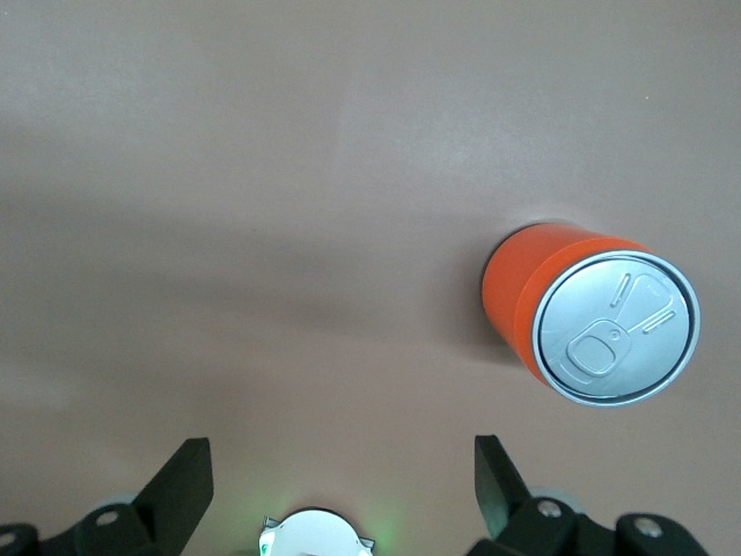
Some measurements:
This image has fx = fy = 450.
From the camera, how far is the can in centimetres?

45 cm.

Does the can fit in 30 cm of space side to side? Answer yes or no.

Yes.

What does the can measure lengthwise in centimetres?

25 cm.

